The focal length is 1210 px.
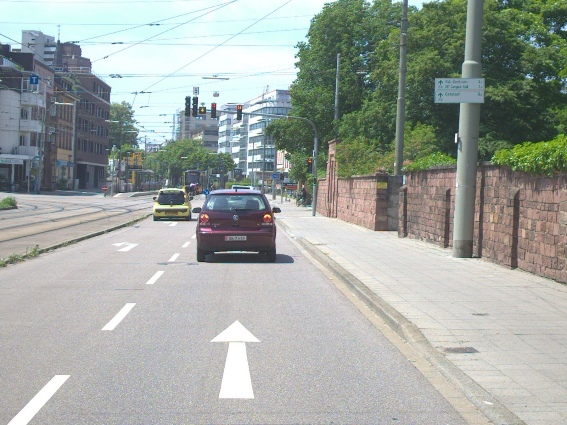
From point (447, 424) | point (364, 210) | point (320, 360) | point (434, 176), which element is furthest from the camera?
point (364, 210)

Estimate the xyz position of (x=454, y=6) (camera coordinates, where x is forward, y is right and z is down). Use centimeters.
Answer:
(6559, 922, -1106)

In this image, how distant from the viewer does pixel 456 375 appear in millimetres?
9749

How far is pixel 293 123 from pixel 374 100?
5804 millimetres

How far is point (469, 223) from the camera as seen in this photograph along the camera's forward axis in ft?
81.1

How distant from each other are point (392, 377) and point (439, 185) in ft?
75.5

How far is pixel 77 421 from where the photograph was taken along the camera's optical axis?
7.92 m

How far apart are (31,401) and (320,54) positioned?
6944 cm

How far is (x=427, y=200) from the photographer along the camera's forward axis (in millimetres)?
34562

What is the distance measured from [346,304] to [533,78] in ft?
161

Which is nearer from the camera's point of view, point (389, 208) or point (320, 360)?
point (320, 360)

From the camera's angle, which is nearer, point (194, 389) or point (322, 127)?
point (194, 389)

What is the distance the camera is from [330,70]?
257 ft

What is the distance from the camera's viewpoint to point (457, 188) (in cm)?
2888

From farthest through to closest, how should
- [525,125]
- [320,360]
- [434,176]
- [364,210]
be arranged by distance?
1. [525,125]
2. [364,210]
3. [434,176]
4. [320,360]

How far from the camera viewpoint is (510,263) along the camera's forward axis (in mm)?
22736

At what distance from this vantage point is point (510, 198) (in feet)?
76.0

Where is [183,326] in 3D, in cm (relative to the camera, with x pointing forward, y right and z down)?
(1294, -107, 121)

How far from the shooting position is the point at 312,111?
7502 centimetres

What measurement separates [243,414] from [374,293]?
8.30 meters

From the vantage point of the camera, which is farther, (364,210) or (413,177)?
(364,210)

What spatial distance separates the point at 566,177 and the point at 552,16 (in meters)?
51.2

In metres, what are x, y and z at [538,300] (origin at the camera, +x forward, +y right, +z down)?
(15.44, 3.23, 1.10)
